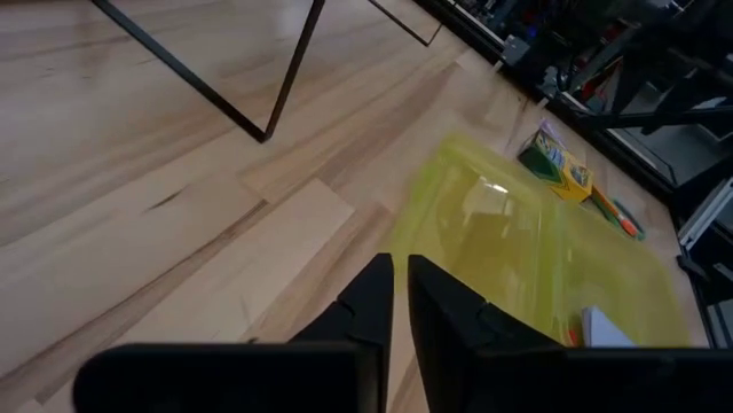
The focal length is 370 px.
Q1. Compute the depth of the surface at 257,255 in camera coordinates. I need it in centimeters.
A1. 23.7 centimeters.

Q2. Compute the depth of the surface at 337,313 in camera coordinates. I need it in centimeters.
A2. 6.9 centimeters.

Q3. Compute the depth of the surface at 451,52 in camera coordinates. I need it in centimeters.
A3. 63.1 centimeters.

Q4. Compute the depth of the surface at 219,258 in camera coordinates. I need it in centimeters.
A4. 22.4 centimeters.

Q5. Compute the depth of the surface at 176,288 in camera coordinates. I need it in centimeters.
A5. 20.3 centimeters.

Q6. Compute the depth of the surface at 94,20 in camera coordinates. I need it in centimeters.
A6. 29.1 centimeters.

